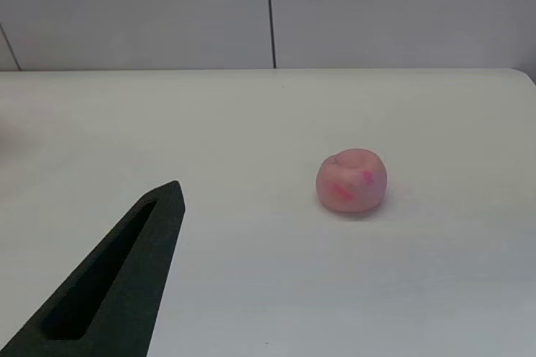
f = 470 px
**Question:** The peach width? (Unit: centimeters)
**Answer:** 6.1 centimetres

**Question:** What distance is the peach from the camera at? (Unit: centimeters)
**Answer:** 39.1 centimetres

